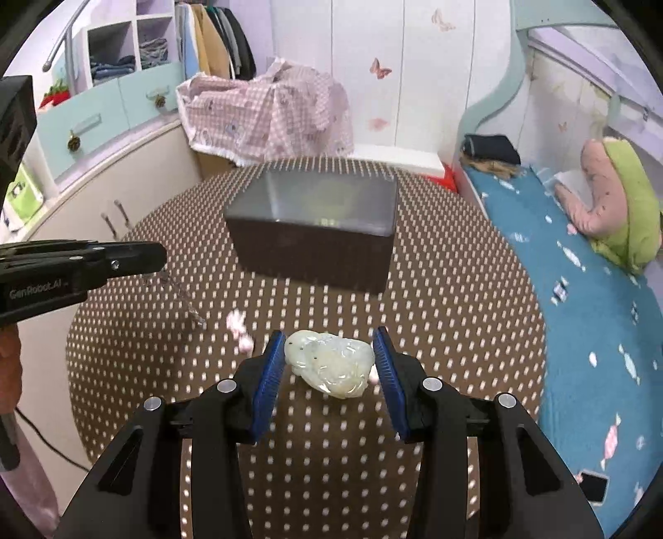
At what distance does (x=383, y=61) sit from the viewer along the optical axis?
1032 mm

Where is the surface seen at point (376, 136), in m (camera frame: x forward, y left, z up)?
(1.387, -0.301, 0.856)

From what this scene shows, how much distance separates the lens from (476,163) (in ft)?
3.550

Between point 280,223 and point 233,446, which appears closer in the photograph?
point 233,446

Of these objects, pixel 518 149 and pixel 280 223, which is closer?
pixel 280 223

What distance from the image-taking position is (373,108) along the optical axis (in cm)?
126.1

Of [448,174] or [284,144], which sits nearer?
[284,144]

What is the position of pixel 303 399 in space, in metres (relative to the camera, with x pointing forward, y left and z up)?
(0.161, 0.016, -0.085)

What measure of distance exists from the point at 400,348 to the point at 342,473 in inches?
3.99

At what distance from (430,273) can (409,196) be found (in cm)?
15.3

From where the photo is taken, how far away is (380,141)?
1405mm

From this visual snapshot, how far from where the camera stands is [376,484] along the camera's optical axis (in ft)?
0.384

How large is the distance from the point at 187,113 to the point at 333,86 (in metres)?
0.716

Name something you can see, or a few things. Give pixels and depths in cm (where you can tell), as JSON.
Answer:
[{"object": "thin chain", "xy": [182, 297]}, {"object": "pale jade pendant", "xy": [330, 362], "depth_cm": 11.1}, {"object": "box", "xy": [315, 232], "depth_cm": 18.9}]

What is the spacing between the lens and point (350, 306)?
0.215 meters

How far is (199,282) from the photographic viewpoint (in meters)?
0.241

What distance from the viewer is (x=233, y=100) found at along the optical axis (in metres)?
0.720

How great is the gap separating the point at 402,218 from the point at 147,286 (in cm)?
31.5
